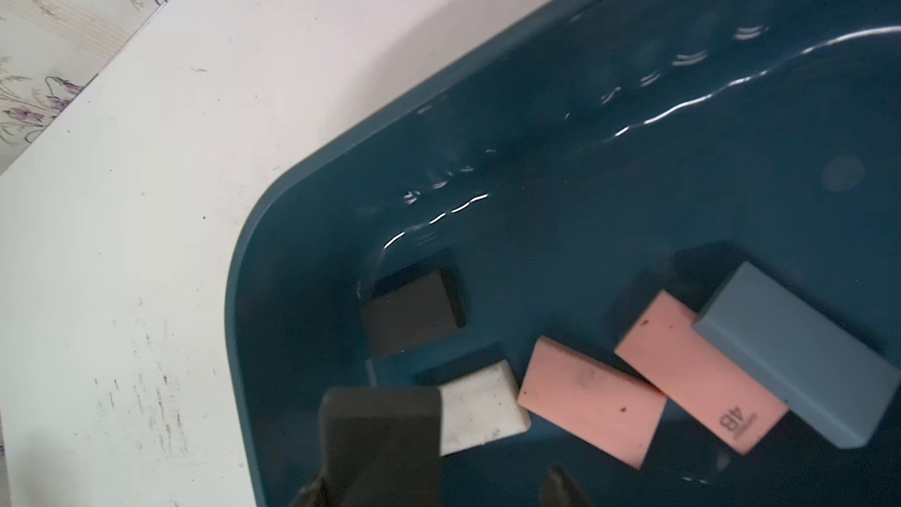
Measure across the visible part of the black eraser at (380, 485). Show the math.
Actual size ≈ 2.3 cm
Endpoints: (325, 486), (439, 485)
Size in the image = √((439 - 325)² + (486 - 485)²) = 114 px
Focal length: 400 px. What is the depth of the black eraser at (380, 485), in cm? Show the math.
Distance from the camera = focal length × actual size / size in the image = 400 × 2.3 / 114 = 8.1 cm
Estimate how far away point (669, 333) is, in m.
0.127
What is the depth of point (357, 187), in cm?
13.8
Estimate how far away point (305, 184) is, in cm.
12.9
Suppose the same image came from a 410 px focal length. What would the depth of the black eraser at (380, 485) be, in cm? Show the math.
Distance from the camera = focal length × actual size / size in the image = 410 × 2.3 / 114 = 8.3 cm
